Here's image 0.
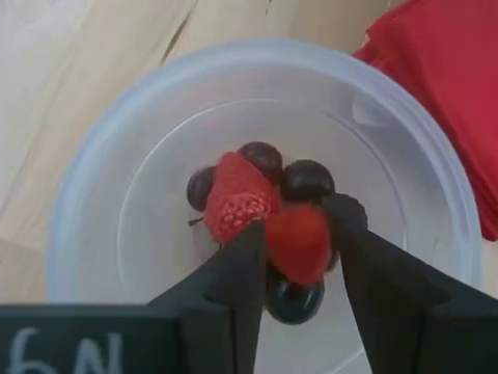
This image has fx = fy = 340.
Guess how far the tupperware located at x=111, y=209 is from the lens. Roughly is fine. 0.16 m
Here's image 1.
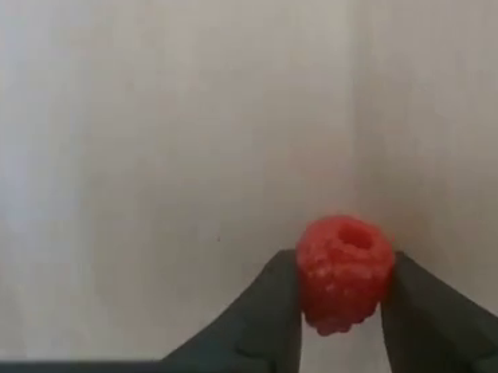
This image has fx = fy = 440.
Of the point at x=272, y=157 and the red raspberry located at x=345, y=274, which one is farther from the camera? the point at x=272, y=157
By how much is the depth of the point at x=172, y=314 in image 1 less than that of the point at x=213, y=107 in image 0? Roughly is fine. 0.05 m
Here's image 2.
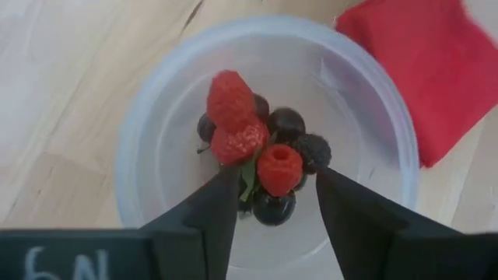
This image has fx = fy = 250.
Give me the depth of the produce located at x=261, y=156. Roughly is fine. 0.12 m
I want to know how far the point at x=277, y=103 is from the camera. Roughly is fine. 0.18 m
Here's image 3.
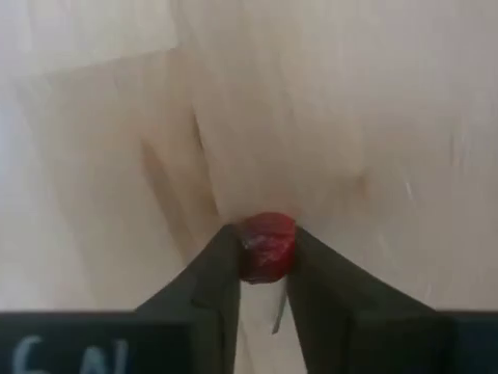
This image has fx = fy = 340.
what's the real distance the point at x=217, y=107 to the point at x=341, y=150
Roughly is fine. 0.04 m
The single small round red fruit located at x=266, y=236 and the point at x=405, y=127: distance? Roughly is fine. 0.05 m
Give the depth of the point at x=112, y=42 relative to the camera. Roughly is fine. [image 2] 0.17 m
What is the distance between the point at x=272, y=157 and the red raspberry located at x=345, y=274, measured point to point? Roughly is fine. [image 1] 0.04 m
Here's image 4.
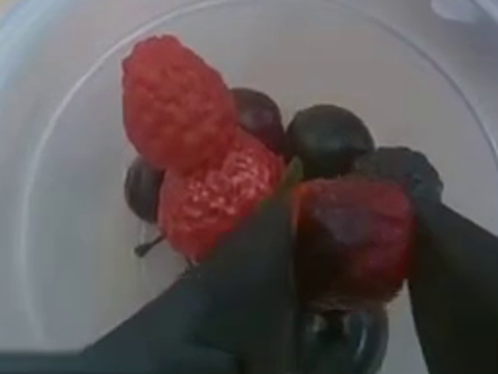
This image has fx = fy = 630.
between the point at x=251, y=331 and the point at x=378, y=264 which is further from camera the point at x=378, y=264
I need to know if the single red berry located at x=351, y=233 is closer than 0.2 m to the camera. yes
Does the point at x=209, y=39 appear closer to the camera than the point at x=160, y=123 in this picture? no
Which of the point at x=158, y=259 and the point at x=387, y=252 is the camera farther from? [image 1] the point at x=158, y=259
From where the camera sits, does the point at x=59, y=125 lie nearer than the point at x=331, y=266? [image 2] yes
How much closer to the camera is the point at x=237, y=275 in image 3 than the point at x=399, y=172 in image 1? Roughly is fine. 0.04 m
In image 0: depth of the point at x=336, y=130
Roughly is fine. 0.17 m
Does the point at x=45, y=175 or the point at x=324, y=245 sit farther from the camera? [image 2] the point at x=324, y=245
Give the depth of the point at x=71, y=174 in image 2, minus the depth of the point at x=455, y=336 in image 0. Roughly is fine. 0.11 m
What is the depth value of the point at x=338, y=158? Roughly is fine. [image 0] 0.17 m
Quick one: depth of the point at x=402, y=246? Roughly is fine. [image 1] 0.11 m
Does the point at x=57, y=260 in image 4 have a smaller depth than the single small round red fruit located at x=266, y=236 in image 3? no
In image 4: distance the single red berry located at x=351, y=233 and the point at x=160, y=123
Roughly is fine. 0.04 m
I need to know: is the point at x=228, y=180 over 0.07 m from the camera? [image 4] yes
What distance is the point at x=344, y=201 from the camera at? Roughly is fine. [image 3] 0.10 m
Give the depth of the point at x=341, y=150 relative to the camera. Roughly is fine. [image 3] 0.10 m
